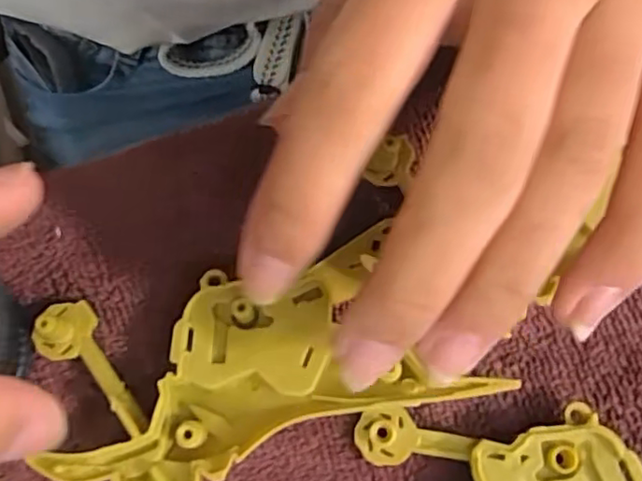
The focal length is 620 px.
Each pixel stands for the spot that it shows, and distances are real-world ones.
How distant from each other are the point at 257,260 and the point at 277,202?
0.01 m

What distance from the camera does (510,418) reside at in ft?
0.49

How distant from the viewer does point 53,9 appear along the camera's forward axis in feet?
0.89

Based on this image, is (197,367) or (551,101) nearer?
(551,101)

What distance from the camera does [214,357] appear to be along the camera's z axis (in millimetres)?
144

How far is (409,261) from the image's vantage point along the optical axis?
10.5 cm

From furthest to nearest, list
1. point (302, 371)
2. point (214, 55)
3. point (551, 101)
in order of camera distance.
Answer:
1. point (214, 55)
2. point (302, 371)
3. point (551, 101)

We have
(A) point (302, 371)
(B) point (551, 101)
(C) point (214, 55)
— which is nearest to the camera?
(B) point (551, 101)

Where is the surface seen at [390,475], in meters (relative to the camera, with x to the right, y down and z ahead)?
(0.017, 0.057, 0.146)

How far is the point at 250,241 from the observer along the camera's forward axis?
11.9 cm

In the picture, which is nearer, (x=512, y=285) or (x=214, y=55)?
(x=512, y=285)

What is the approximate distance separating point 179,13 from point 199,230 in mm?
139

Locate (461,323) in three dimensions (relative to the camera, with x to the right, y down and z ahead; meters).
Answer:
(0.026, 0.016, 0.114)

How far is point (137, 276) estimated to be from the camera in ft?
0.51

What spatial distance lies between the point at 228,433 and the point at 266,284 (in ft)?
0.14

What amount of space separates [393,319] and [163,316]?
2.73 inches

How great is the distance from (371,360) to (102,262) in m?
0.08

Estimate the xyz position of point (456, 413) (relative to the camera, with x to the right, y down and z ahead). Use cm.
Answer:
(3.3, 4.3, 15.0)

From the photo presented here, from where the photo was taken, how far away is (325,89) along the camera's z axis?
0.10 m

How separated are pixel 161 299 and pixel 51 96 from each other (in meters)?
0.23

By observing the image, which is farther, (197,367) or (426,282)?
(197,367)

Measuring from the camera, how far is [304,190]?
0.357ft

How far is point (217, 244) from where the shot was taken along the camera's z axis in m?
0.16
